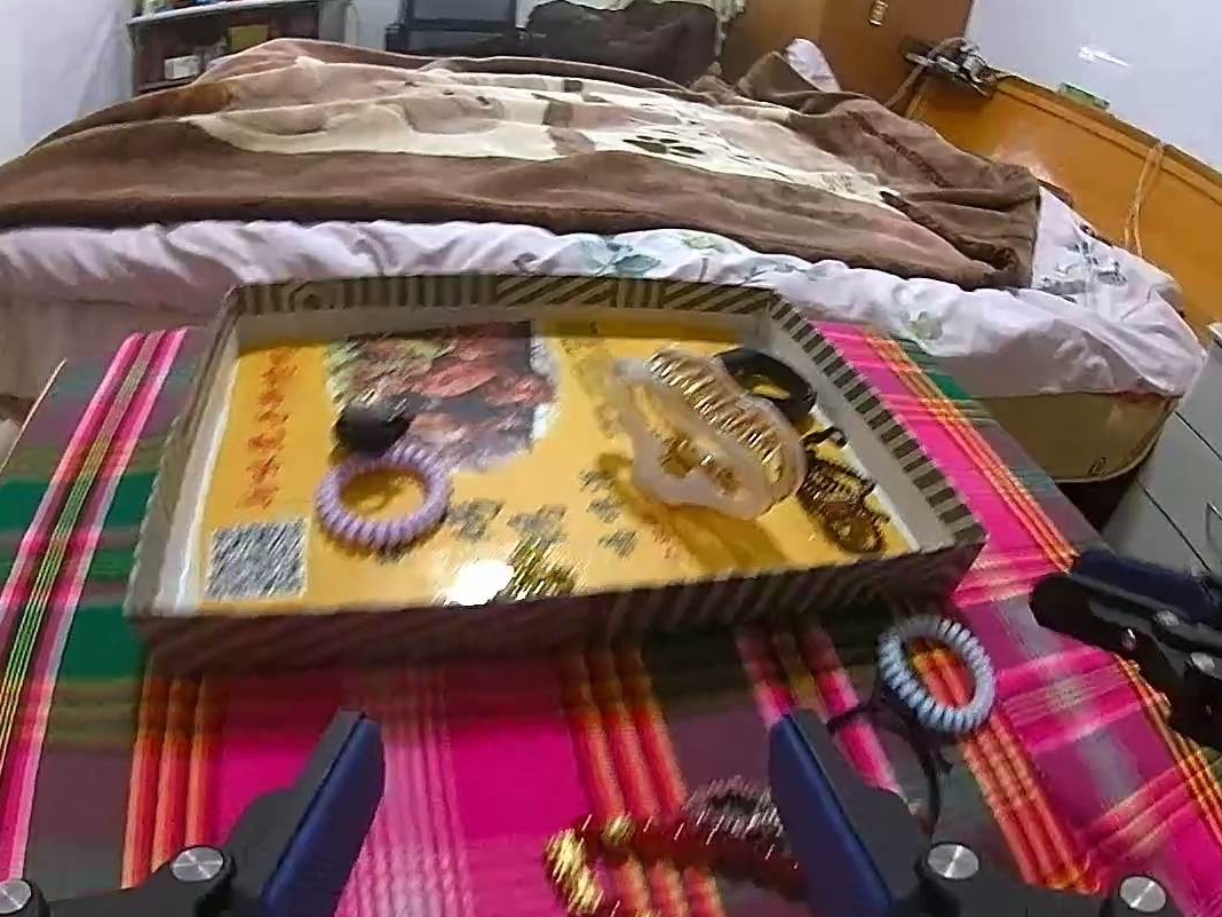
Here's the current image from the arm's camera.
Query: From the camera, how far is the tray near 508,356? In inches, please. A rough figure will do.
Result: around 14 in
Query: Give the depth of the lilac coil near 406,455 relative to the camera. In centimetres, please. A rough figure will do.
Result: around 28 cm
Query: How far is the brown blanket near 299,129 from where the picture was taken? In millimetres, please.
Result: around 776 mm
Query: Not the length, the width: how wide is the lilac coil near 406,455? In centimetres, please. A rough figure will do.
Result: around 5 cm
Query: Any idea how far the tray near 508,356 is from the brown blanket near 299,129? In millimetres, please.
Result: around 695 mm
